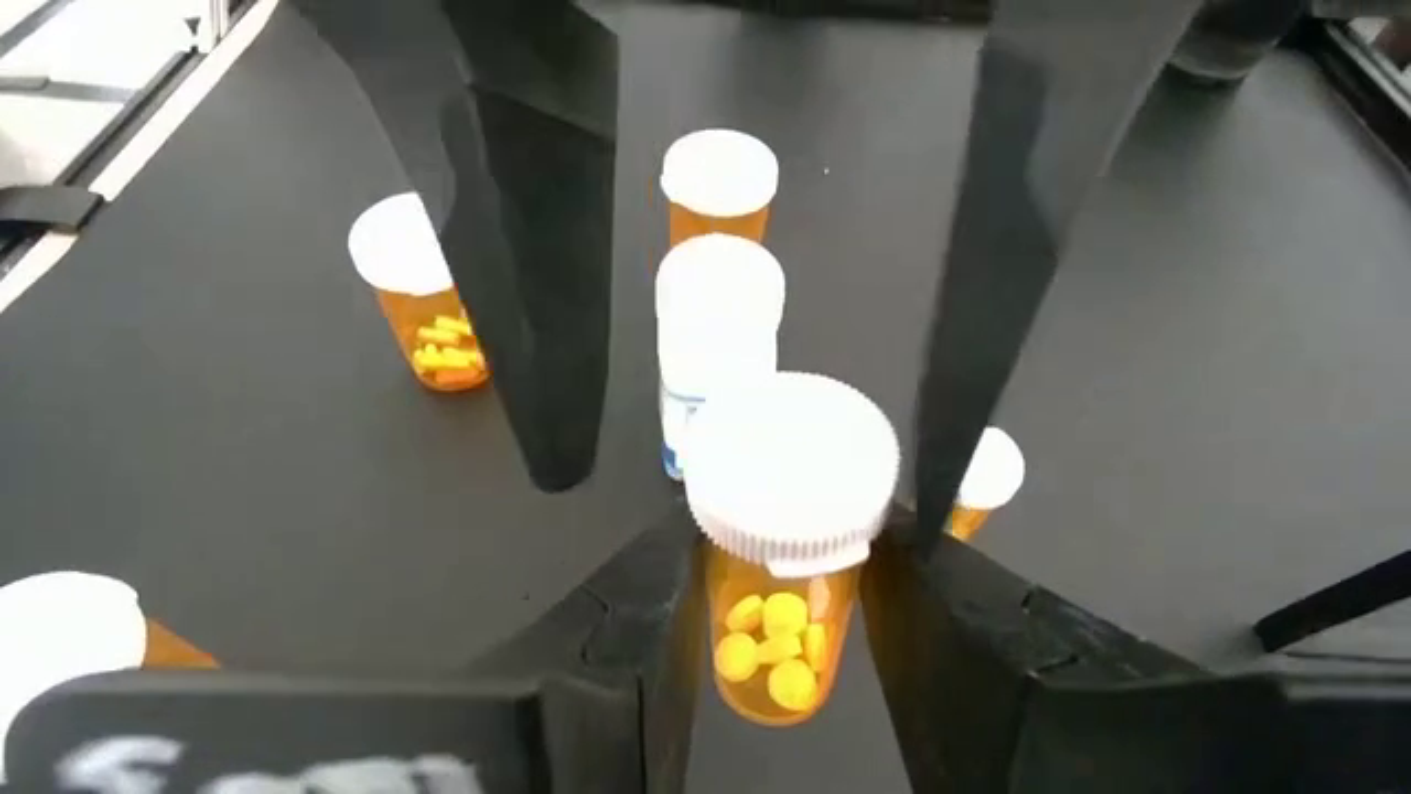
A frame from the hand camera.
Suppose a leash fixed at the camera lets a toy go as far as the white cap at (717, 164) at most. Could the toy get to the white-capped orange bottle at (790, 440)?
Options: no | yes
yes
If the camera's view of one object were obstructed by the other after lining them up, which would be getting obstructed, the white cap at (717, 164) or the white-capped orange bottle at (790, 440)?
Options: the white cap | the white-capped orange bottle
the white cap
